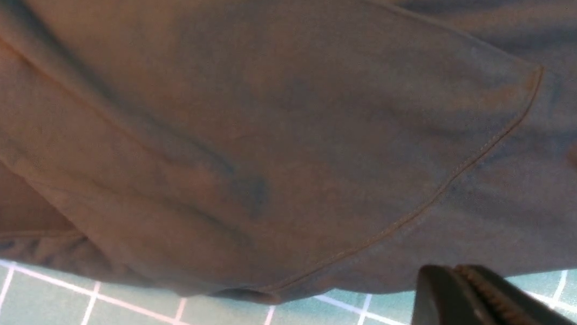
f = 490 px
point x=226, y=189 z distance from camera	26.9 cm
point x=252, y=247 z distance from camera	26.8 cm
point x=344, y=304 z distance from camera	27.9 cm
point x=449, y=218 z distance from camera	27.0 cm
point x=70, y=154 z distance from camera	26.9 cm
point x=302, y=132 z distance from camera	26.7 cm
